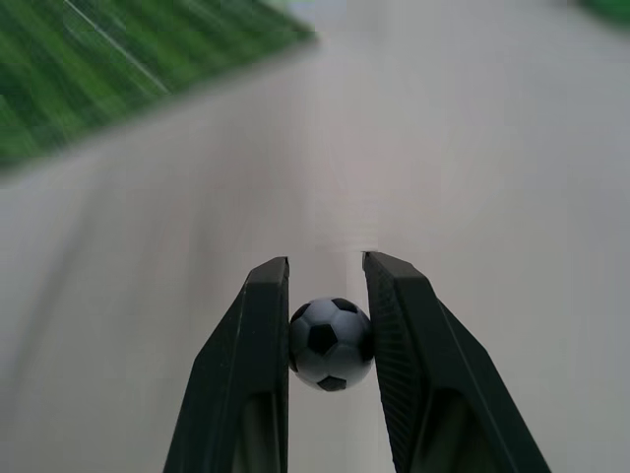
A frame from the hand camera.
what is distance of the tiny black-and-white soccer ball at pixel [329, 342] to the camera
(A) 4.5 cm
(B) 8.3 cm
(B)
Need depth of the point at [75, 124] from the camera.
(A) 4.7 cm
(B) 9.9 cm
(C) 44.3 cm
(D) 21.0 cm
(D)
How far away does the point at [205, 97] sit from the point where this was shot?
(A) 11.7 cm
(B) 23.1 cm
(B)
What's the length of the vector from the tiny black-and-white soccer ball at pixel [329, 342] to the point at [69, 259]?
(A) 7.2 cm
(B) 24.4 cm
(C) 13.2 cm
(C)
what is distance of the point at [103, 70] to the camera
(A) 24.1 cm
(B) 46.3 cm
(A)
